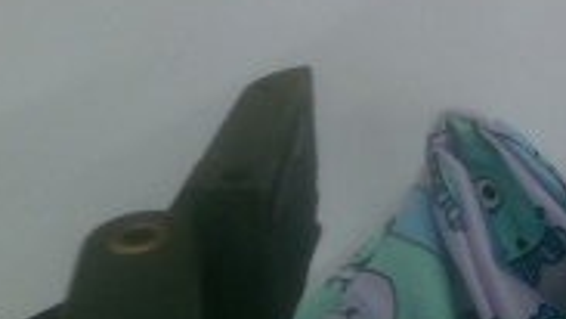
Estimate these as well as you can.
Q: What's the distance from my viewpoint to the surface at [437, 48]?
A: 0.202 meters
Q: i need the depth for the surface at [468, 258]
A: 0.150 meters
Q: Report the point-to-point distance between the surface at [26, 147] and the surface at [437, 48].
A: 0.119 meters
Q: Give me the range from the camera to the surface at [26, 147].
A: 0.186 meters
